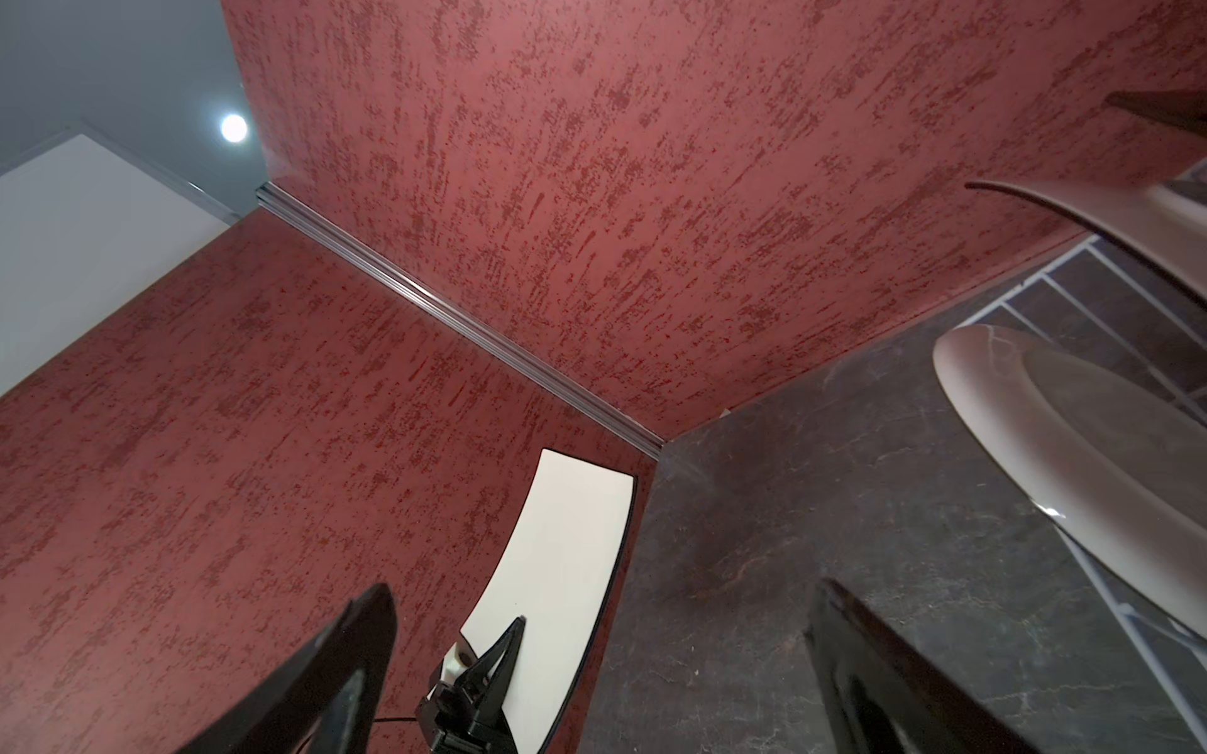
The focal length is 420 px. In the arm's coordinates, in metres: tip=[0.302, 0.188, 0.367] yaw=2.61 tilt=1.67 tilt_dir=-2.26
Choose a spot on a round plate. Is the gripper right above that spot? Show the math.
Round plate: pixel (1077, 470)
Where the gripper would land: below the picture
Gap right in the picture: about 0.103 m
Gap up in the picture: about 0.084 m
Picture right, in the arm's axes = (cos(yaw), sin(yaw)) = (cos(2.61), sin(2.61)) = (-0.862, 0.507)
Picture up, in the arm's axes = (-sin(yaw), cos(yaw)) = (-0.507, -0.862)
Move = gap right * picture right + gap up * picture up = 0.103 * (-0.862, 0.507) + 0.084 * (-0.507, -0.862) = (-0.131, -0.020) m
New position = tip + move = (0.302, 0.188) + (-0.131, -0.020) = (0.171, 0.168) m
Distance to move = sqrt((-0.131)^2 + (-0.020)^2) = 0.133 m
Lined up (within 0.02 m)? 0.133 >= 0.02, so no
